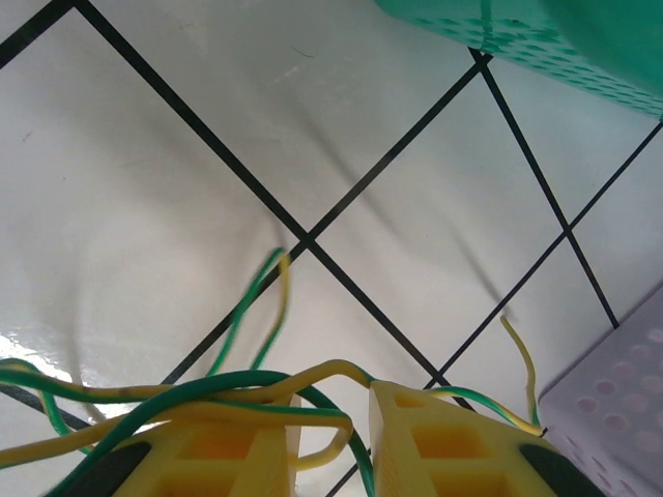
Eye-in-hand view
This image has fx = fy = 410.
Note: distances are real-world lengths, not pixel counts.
Give an estimate of the distance between the point at (444, 416) and the point at (233, 118).

0.107 m

Give an estimate of the distance between the point at (288, 338) and the point at (505, 291).

0.111 m

Give an estimate of the distance between the point at (242, 134) and the point at (469, 228).

0.107 m

Determine whether the point at (233, 118) is located at a distance greater than 0.2 m from the camera. Yes or no?

no

quick q: the point at (444, 416) farther from cam than the point at (288, 338)? Yes or no?

no

Estimate the camera's range to the point at (469, 228).

0.183 m

Give me the depth of the point at (505, 291).

0.201 m

